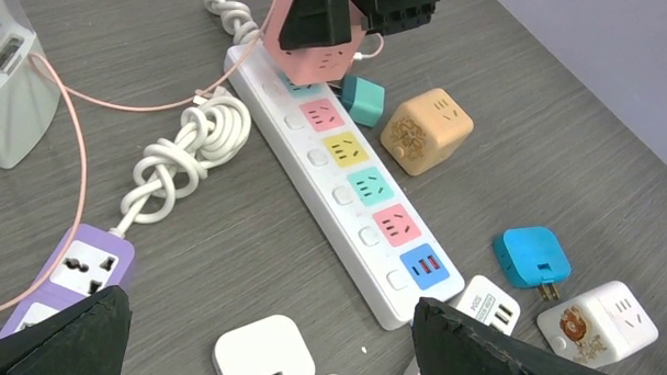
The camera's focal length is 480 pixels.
side-to-side offset of the purple single-socket strip at (53, 295) from fingertips
In inches, please. Just the number. Use signs: + is right.
Answer:
-5.6
How far should I advance the hand so its fingertips are level with the tan cube adapter at (430, 125)? In inches, please. Just the number.
Answer:
11.0
How far is the teal plug at (363, 92) from the end effector fingertips? In inches, please. Just the number.
Answer:
14.9
State the distance between the gripper fingertips and the white plug at (262, 360). In inches, please. Just the number.
Answer:
7.6
sideways move needed to align with the tan cube adapter at (430, 125)? In inches, please. Just the number. Positive means right.
Answer:
5.5
